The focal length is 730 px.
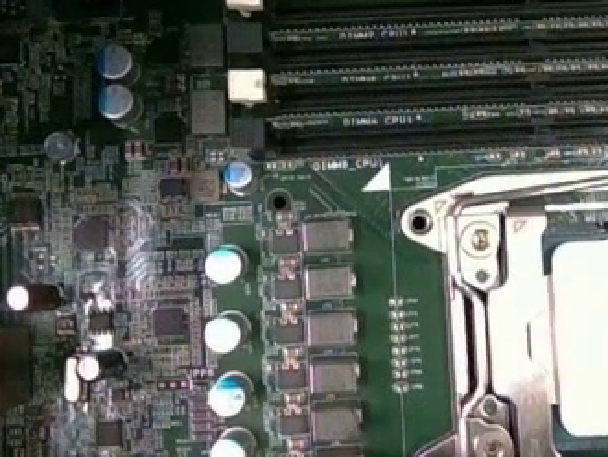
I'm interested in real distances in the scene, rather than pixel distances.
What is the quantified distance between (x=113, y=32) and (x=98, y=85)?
0.01 m

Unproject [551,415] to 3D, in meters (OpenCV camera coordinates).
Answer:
(0.055, 0.041, 0.156)

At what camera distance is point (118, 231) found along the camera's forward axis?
0.17 meters

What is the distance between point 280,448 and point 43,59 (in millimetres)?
105

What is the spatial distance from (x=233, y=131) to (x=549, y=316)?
8.0 cm

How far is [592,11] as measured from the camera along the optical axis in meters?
0.16

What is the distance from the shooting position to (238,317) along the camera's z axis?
167 millimetres

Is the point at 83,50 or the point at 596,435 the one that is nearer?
the point at 596,435

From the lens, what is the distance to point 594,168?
162 millimetres

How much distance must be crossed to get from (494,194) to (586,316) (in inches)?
1.33

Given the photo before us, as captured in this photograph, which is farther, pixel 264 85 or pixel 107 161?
pixel 107 161

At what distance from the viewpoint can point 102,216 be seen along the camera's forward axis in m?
0.17

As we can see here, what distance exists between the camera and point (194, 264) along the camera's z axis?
172 millimetres

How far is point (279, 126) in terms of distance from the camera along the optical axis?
169mm

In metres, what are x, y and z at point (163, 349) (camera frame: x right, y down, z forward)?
(-0.031, 0.027, 0.172)

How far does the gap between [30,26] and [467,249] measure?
0.11 meters

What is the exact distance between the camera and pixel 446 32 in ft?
0.55

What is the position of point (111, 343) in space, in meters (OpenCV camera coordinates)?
(-0.043, 0.026, 0.173)

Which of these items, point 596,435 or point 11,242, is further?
point 11,242

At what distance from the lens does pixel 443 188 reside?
166mm
